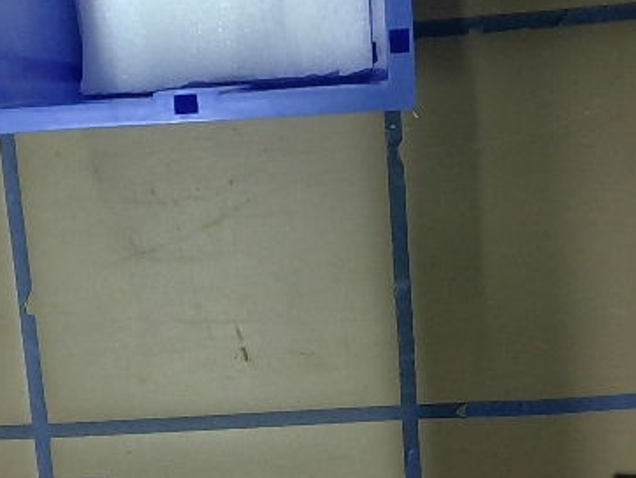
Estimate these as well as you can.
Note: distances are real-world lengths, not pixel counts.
The segment joining point (575, 350) and point (209, 419) has a length of 23.6 cm.
Point (209, 419) lies at roughly 53.3 cm from the camera.
Seen from the camera, point (633, 174) lies at a depth of 49.7 cm.
